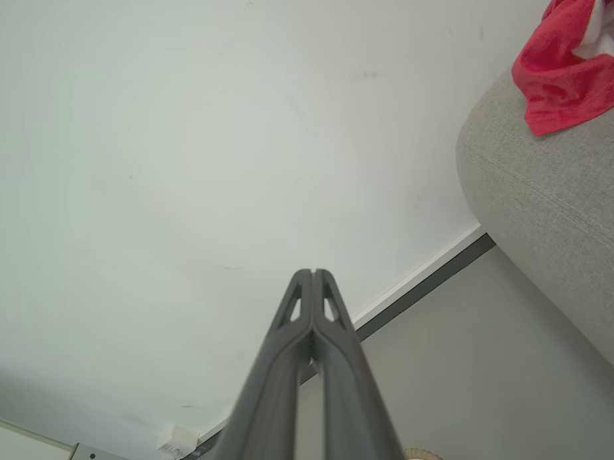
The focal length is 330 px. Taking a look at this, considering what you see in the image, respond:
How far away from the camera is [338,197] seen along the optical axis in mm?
590

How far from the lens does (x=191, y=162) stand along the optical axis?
1.817ft

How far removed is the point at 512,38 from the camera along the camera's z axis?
47.7 centimetres

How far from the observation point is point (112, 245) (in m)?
0.624

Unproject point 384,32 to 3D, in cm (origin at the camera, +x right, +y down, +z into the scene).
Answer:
(10.9, -27.9, 47.2)

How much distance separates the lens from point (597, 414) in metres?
0.364

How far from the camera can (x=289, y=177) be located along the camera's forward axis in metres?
0.570

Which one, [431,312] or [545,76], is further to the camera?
[431,312]

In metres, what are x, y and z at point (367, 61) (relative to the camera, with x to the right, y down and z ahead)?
(0.088, -0.246, 0.490)

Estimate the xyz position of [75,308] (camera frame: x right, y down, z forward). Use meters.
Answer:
(-0.507, 0.172, 0.693)

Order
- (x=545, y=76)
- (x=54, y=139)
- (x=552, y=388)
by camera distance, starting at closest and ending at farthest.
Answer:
1. (x=545, y=76)
2. (x=552, y=388)
3. (x=54, y=139)

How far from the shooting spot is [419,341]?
0.648m

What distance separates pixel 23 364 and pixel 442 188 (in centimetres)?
106.0

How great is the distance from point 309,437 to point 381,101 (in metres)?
0.701

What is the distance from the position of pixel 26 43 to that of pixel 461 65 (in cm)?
62.8

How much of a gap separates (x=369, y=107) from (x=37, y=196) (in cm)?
59.0

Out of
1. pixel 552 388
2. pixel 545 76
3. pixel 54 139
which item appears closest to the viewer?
pixel 545 76

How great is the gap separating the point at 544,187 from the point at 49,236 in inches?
30.27

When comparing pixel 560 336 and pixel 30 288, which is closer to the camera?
pixel 560 336

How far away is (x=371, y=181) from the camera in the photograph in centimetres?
57.7

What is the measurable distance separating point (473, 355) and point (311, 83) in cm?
52.9

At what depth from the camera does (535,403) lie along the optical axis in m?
0.425

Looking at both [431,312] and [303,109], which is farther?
[431,312]
